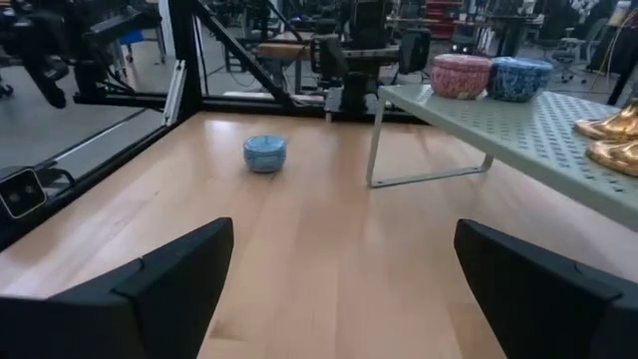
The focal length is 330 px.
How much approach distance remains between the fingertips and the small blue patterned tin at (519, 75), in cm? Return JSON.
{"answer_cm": 26.4}

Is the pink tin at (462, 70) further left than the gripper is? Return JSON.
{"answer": false}

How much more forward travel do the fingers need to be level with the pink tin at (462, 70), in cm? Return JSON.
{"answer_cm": 26.8}

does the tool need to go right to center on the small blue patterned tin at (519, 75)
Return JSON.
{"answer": true}

